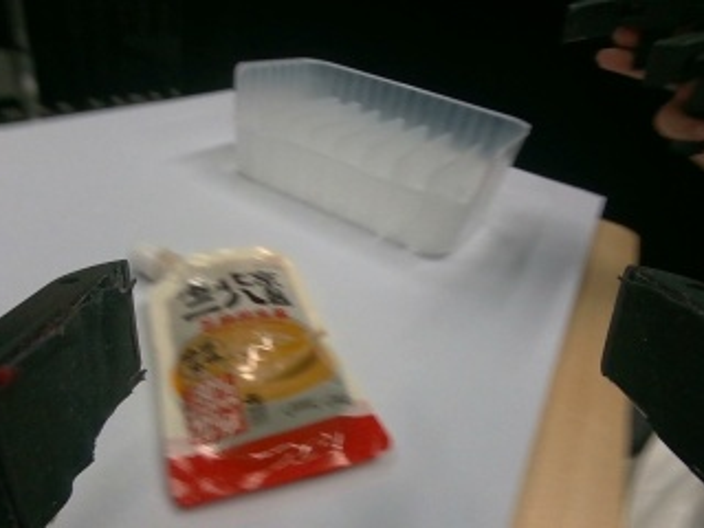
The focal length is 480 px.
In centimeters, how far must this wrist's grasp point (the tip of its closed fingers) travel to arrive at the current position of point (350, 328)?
17.5

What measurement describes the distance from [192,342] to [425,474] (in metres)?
0.124

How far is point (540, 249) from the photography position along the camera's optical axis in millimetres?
427

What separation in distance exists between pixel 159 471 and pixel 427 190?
0.808ft

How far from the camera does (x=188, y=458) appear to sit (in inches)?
7.29

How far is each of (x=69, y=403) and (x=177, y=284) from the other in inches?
8.18

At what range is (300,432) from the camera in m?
0.203

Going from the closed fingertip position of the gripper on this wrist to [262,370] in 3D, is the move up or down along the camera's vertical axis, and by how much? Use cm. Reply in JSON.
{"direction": "down", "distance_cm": 4.2}

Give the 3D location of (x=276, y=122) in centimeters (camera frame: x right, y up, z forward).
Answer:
(-6.4, 12.0, 39.9)

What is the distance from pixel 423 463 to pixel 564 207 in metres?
0.396

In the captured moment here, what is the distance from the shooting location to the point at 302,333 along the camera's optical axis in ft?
0.811

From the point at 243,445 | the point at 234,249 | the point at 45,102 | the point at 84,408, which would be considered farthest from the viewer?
the point at 45,102

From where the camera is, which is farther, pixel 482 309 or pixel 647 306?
pixel 482 309

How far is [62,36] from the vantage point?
6.651 feet

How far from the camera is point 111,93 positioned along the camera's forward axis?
231.1 cm

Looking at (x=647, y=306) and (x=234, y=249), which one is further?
(x=234, y=249)

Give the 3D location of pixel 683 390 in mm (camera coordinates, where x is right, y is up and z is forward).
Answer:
(51, -20, 76)

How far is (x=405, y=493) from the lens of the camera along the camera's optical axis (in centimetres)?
20.2

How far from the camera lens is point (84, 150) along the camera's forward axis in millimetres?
420

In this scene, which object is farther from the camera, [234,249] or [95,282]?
[234,249]

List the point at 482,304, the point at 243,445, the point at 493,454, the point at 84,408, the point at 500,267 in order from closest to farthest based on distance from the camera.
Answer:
the point at 84,408 < the point at 243,445 < the point at 493,454 < the point at 482,304 < the point at 500,267

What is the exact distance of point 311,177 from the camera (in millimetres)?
390

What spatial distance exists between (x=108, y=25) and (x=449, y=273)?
2.425m

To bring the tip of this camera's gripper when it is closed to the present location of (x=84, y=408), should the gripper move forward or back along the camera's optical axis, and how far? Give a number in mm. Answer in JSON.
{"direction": "back", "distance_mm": 43}

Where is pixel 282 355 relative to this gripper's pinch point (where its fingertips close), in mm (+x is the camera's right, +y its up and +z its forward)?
(-37, -37, 116)

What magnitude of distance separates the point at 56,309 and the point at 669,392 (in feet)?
0.313

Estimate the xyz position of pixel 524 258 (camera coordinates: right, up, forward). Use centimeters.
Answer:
(14.4, 0.5, 40.8)
